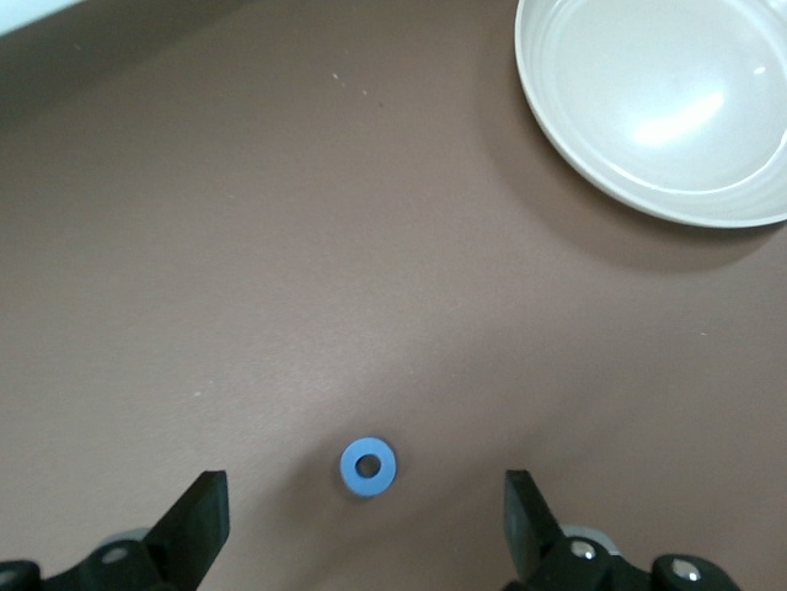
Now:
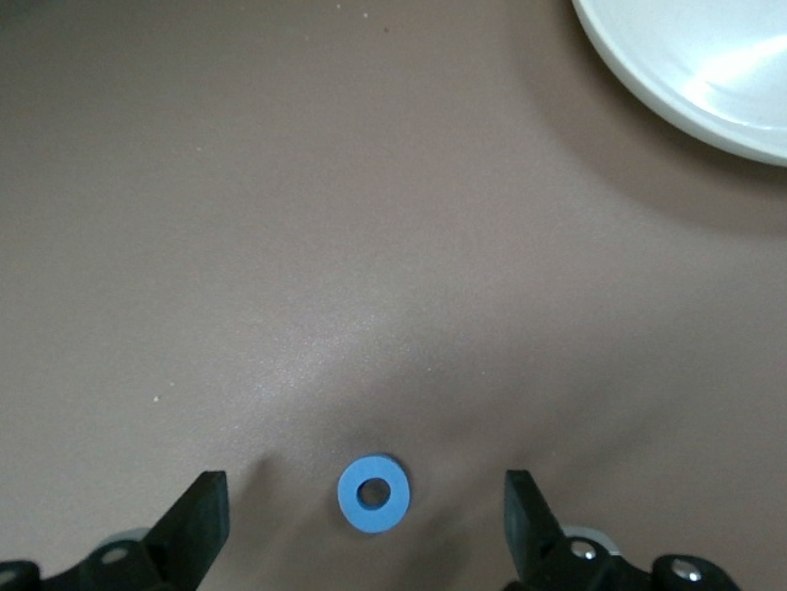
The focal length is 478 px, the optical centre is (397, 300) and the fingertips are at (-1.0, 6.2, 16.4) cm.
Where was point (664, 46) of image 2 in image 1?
[595, 124]
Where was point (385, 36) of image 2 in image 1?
[380, 109]
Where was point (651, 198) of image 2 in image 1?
[583, 242]
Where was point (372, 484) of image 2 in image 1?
[367, 459]
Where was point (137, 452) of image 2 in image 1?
[182, 435]
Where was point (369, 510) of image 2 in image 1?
[364, 478]
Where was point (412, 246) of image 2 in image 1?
[399, 276]
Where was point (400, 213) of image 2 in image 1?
[390, 250]
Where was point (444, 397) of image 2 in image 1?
[424, 394]
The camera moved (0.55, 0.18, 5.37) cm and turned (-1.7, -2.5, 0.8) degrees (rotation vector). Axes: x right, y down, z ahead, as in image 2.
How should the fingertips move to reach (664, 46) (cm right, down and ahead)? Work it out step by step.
In image 1: (595, 124)
Lens distortion: small
With the camera's turn undone = (595, 124) rotated by (1.7, 2.5, -0.8) degrees = (620, 101)
Disparity in y = 101 − 46 = 55 px
Pixels from centre = 101 − 300 = -199 px
Depth = (focal length × move down − pixels from centre × move ahead) / disparity = (478 × 0.18 − (-199) × 5.37) / 55 = (86.04 − (-1068.63)) / 55 = 1154.67 / 55 = 21.0 cm
Right of the camera ≈ 11.8 cm
Down from the camera ≈ -11.3 cm
From the fingertips = (right, down, depth) − fingertips = (11.8, -11.3, 21.0) − (-1.0, 6.2, 16.4) = (12.8, -17.5, 4.6) cm
Is that point where the fingertips would close? no
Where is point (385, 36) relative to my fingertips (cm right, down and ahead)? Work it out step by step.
In image 1: (380, 109)
Lens distortion: small
With the camera's turn undone = (380, 109) rotated by (1.7, 2.5, -0.8) degrees = (398, 93)
Disparity in y = 93 − 36 = 57 px
Pixels from centre = 93 − 300 = -207 px
Depth = (focal length × move down − pixels from centre × move ahead) / disparity = (478 × 0.18 − (-207) × 5.37) / 57 = (86.04 − (-1111.59)) / 57 = 1197.63 / 57 = 21.0 cm
Right of the camera = (x − centre x) × depth / focal length = (385 − 397) × 21.0 / 478 = -0.5 cm
Down from the camera = (y − centre y) × depth / focal length = (36 − 300) × 21.0 / 478 = -11.6 cm
From the fingertips = (right, down, depth) − fingertips = (-0.5, -11.6, 21.0) − (-1.0, 6.2, 16.4) = (0.5, -17.8, 4.6) cm
Is that point where the fingertips would close? no
